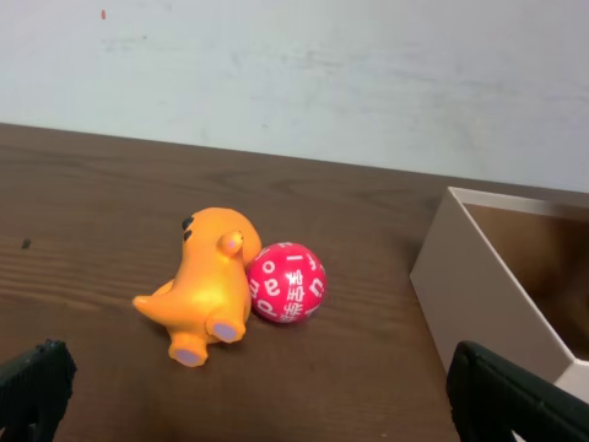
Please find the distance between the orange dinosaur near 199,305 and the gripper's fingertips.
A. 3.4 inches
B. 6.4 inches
B

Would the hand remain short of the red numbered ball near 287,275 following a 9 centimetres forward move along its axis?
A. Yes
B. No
A

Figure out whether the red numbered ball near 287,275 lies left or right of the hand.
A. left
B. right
B

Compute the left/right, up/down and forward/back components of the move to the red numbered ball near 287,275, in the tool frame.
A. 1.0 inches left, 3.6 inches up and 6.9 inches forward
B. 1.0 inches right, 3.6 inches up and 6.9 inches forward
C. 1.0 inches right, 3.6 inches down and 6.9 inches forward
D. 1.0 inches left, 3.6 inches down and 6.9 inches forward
C

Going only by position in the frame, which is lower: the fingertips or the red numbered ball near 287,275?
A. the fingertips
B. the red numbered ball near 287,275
A

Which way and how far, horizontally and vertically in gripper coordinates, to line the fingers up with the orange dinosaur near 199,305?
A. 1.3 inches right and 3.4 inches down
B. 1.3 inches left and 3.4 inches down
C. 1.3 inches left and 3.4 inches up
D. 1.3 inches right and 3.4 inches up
B

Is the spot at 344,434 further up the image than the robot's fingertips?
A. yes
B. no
B

